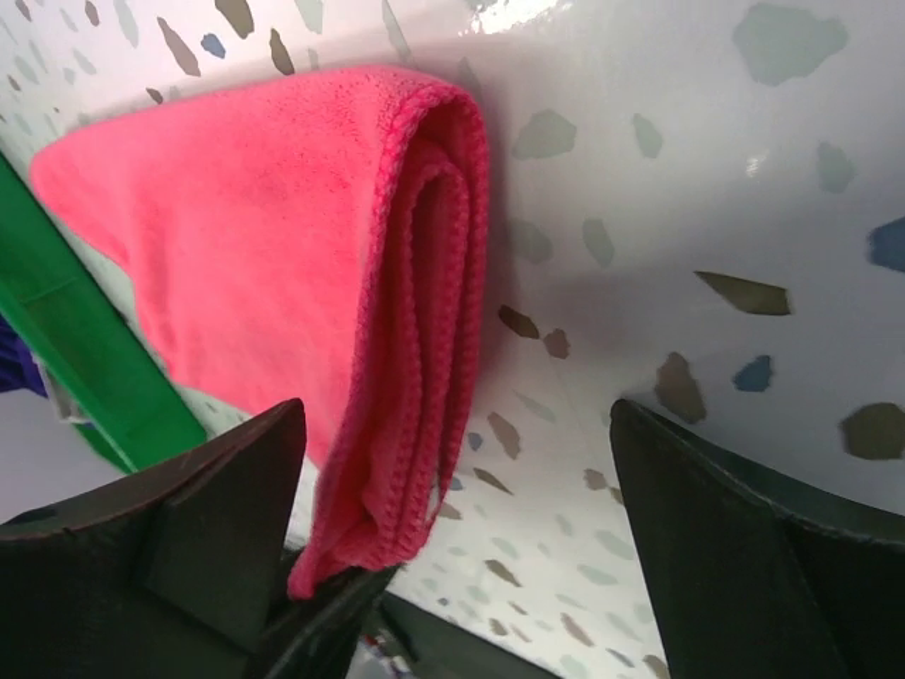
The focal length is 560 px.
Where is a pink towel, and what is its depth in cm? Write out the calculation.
Position in the image: (293, 222)
Edge pixels: (220, 92), (455, 463)
Span in the image = √((455 − 220)² + (463 − 92)²) = 439 px
Actual span ≈ 12.6 cm
Distance from the camera = focal length × actual span ÷ span in the image = 560 × 12.6 ÷ 439 = 16.1 cm
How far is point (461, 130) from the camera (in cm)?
11.3
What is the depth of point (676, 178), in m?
0.10
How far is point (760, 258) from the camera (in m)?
0.10
